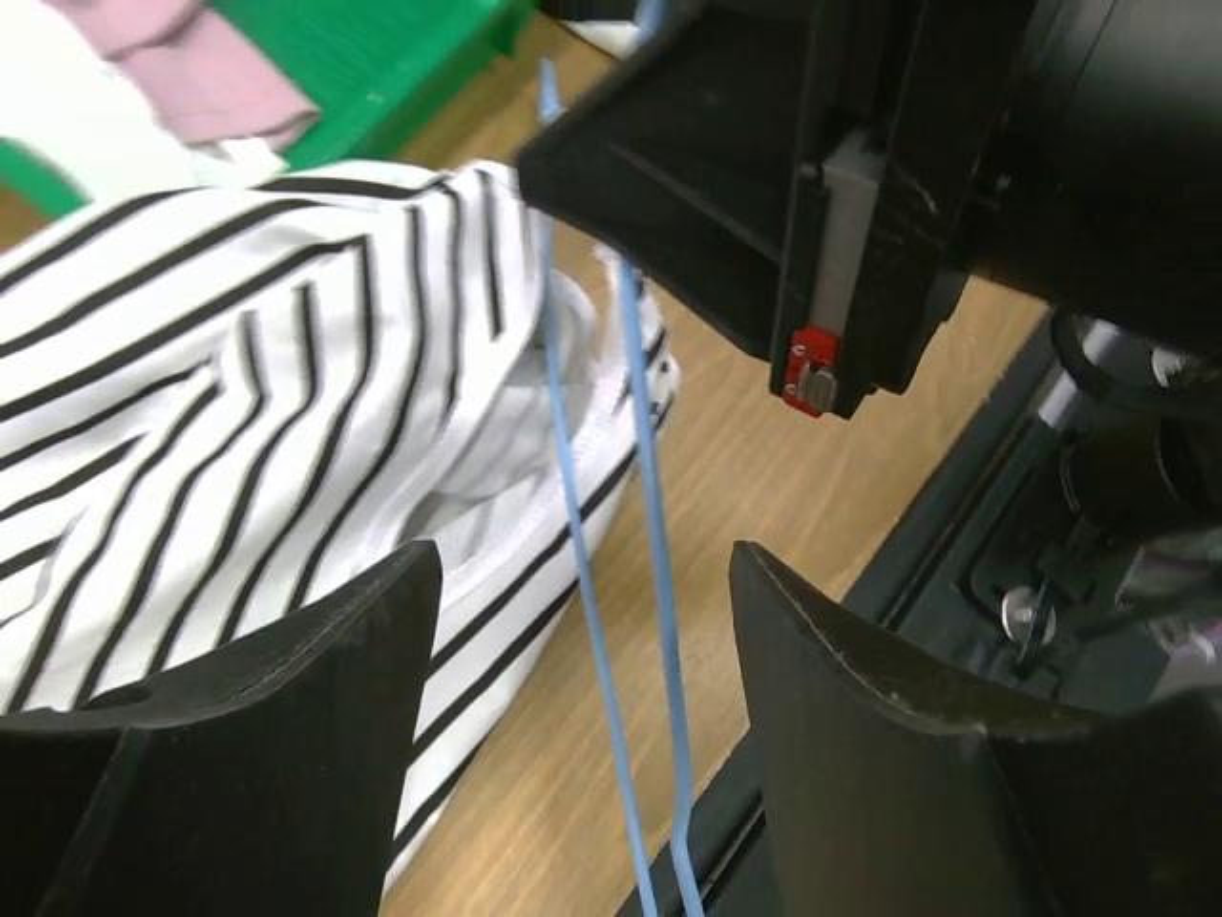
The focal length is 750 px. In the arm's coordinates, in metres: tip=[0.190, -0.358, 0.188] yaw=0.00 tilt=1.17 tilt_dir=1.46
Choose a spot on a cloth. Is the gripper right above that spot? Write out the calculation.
Cloth: pixel (73, 113)
Where the gripper would land: (500, 622)
Error right in the image ~ -0.159 m
Error up in the image ~ 0.166 m
Image right, in the arm's axes = (cos(yaw), sin(yaw)) = (cos(0.00), sin(0.00)) = (1.000, 0.000)
Image up, in the arm's axes = (-sin(yaw), cos(yaw)) = (0.000, 1.000)
Move = error right * image right + error up * image up = -0.159 * (1.000, 0.000) + 0.166 * (0.000, 1.000) = (-0.159, 0.166) m
Goal = tip + move = (0.190, -0.358) + (-0.159, 0.166) = (0.031, -0.192) m
Distance to move = sqrt((-0.159)**2 + 0.166**2) = 0.230 m
Lined up (within 0.02 m)? 0.230 >= 0.02, so no
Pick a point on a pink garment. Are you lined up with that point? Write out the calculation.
Pink garment: pixel (210, 85)
Where the gripper would land: (500, 622)
Error right in the image ~ -0.132 m
Error up in the image ~ 0.218 m
Image right, in the arm's axes = (cos(yaw), sin(yaw)) = (cos(0.00), sin(0.00)) = (1.000, 0.000)
Image up, in the arm's axes = (-sin(yaw), cos(yaw)) = (0.000, 1.000)
Move = error right * image right + error up * image up = -0.132 * (1.000, 0.000) + 0.218 * (0.000, 1.000) = (-0.132, 0.218) m
Goal = tip + move = (0.190, -0.358) + (-0.132, 0.218) = (0.058, -0.140) m
Distance to move = sqrt((-0.132)**2 + 0.218**2) = 0.255 m
Lined up (within 0.02 m)? 0.255 >= 0.02, so no
